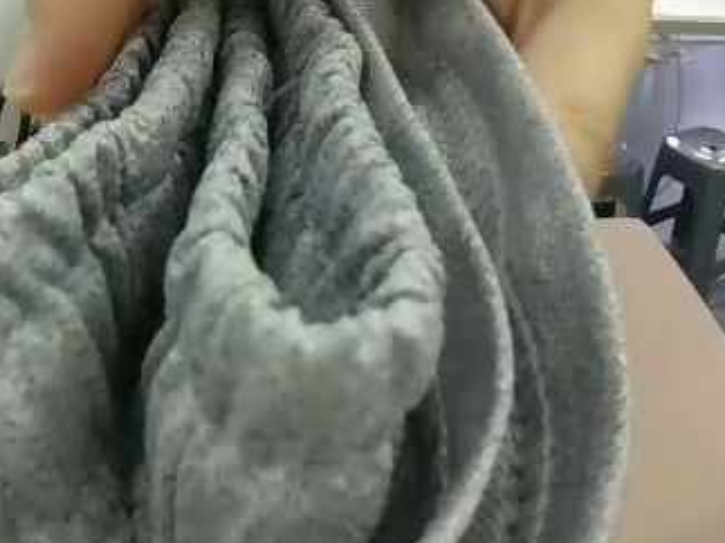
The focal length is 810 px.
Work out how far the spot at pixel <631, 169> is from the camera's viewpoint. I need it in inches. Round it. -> 78
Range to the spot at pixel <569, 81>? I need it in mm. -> 128
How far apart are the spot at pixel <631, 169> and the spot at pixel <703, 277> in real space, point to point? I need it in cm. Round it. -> 39
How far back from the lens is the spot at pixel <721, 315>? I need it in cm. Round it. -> 209
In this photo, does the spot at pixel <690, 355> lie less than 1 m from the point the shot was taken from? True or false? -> true
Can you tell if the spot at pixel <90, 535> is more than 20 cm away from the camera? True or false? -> false
